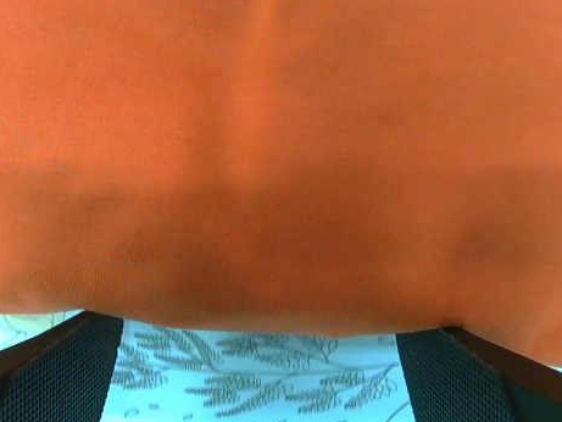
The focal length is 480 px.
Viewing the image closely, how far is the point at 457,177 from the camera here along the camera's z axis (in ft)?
0.385

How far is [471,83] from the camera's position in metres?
0.114

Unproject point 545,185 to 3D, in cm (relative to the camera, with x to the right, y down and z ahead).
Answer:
(6.4, -0.6, 11.9)

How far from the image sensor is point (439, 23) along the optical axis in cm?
11.2

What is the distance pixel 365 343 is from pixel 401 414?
0.105 feet

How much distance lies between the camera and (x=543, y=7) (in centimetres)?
11.3

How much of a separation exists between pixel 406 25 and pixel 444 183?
1.47 inches

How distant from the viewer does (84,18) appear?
0.108m

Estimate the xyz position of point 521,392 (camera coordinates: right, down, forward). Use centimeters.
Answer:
(4.0, 3.0, 7.8)

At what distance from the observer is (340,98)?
0.113 metres

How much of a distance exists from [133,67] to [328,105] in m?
0.045

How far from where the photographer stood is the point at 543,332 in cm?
13.0

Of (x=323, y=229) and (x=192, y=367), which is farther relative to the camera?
(x=192, y=367)

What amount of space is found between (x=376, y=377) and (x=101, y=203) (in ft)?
0.346

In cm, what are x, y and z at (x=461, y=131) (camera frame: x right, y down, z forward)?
(4.2, -1.9, 11.6)

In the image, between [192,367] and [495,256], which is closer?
[495,256]

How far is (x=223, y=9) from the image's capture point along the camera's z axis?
10.8 cm

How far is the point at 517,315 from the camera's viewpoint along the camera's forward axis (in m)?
0.126

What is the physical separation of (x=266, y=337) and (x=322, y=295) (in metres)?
0.040

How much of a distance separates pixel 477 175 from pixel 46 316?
136 mm
